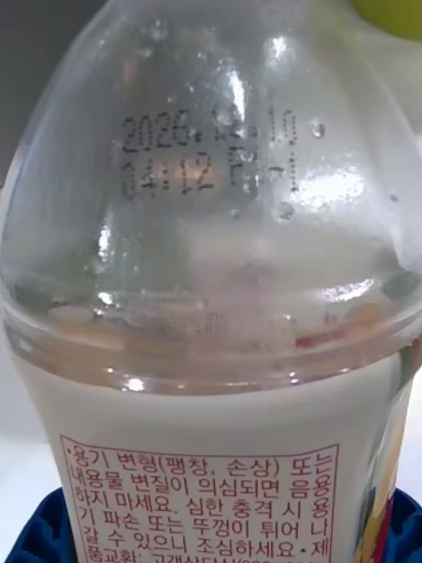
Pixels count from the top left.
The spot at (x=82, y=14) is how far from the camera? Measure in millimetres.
The camera is 168 millimetres from the spot at (x=82, y=14).

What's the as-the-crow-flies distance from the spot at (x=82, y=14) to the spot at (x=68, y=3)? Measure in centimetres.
It comes to 0.5 centimetres.

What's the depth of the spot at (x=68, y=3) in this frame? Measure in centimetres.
Looks like 16.5 centimetres.

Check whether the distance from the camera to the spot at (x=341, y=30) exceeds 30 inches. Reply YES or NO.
NO

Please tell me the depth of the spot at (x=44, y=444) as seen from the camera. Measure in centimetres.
Estimated at 30.9 centimetres.

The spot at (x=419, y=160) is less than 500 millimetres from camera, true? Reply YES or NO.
YES

